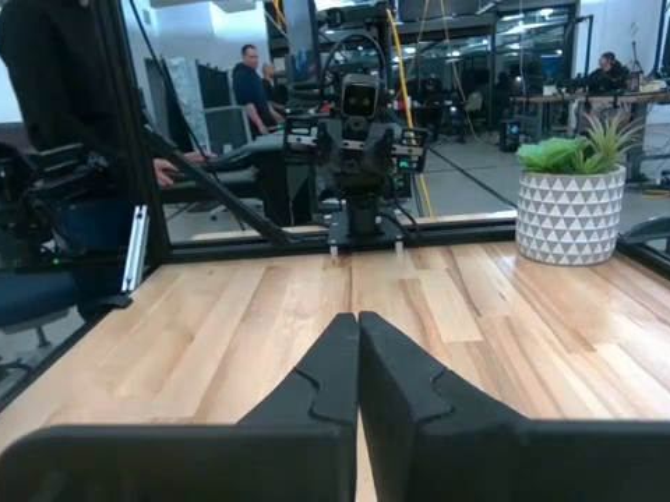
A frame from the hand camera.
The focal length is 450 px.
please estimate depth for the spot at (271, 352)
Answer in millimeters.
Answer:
479
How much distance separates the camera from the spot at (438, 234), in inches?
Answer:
30.4
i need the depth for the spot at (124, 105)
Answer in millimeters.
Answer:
696
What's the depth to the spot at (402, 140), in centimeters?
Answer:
58.0
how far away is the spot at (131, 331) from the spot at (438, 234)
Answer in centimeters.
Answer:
49.8
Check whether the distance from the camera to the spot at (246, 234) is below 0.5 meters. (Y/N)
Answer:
N
